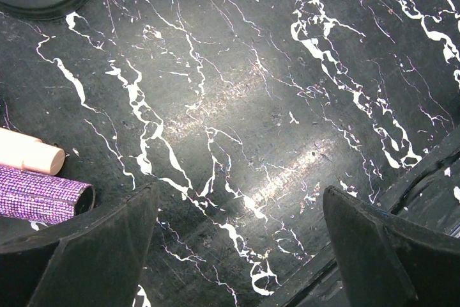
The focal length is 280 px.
The glittery purple microphone is at a depth of 0.206 m.
To reach the glittery purple microphone, the hand has to go left.
